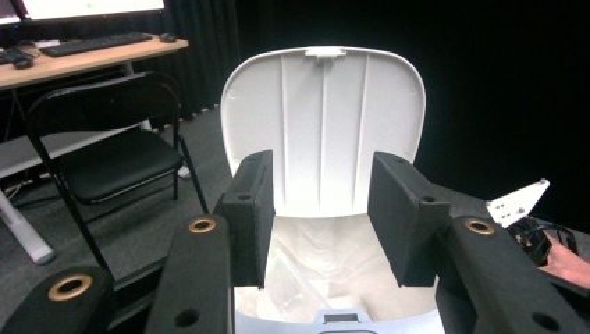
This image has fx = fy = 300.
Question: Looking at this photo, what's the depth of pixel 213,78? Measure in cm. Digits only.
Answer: 243.4

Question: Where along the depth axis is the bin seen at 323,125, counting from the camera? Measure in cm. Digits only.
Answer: 25.5

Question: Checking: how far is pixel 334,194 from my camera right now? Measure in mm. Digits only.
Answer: 285

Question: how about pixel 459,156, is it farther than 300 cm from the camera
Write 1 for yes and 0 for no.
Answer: 0

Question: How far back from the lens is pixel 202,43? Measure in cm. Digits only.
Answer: 223.4

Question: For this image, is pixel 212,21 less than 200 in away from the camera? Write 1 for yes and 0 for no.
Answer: 1

